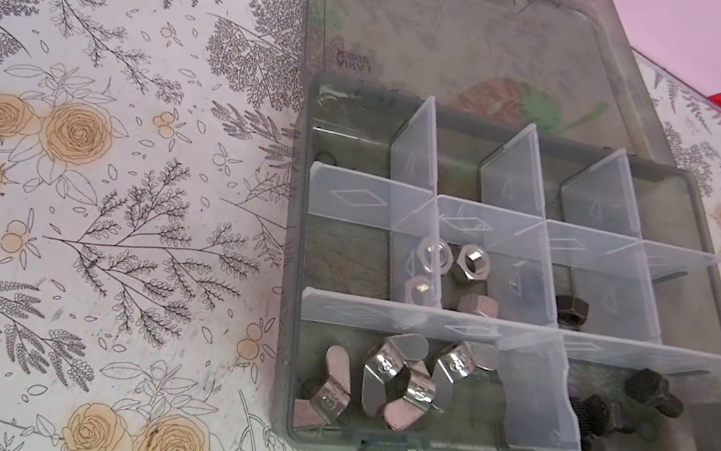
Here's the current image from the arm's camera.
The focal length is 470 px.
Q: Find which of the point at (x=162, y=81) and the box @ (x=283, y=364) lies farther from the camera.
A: the point at (x=162, y=81)
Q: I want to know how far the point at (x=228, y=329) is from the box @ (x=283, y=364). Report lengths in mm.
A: 47mm
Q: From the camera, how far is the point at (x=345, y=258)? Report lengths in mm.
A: 301mm
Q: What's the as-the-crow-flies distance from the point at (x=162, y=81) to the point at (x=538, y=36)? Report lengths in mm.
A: 328mm
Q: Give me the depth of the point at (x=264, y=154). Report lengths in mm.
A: 306mm
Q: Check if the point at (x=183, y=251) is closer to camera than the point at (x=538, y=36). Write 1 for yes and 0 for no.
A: 1
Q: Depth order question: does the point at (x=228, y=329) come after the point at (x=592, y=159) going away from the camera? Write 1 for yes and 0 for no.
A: 0
